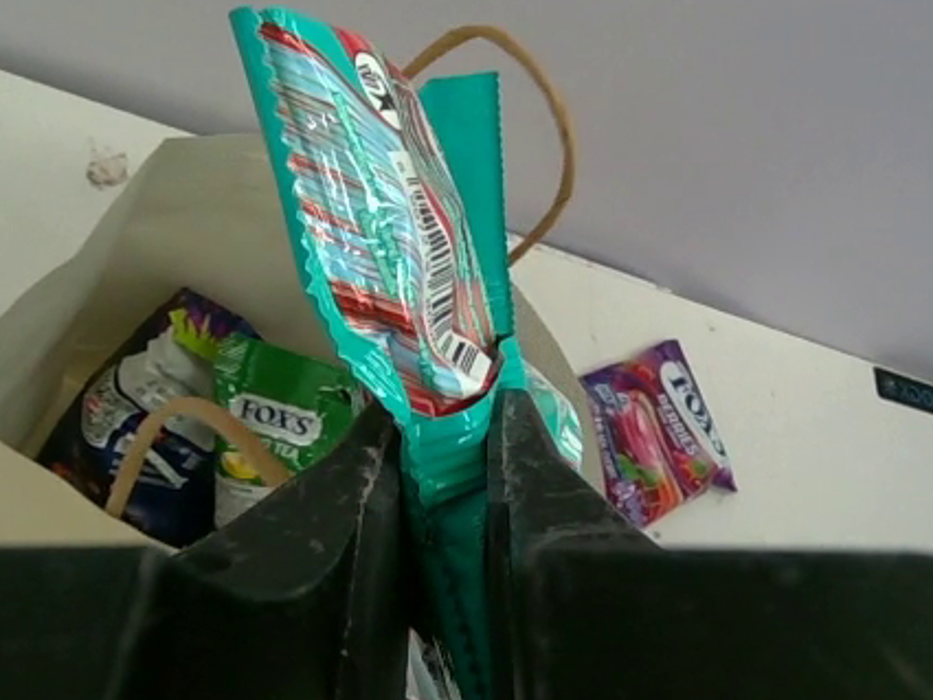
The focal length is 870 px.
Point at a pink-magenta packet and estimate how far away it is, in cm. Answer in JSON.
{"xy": [661, 444], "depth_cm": 65.1}
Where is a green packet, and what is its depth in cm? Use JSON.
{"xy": [299, 402], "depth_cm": 37.8}
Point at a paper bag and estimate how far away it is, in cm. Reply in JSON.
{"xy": [196, 220], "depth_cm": 34.8}
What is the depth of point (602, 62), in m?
0.542
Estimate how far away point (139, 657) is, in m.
0.040
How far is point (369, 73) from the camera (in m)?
0.130
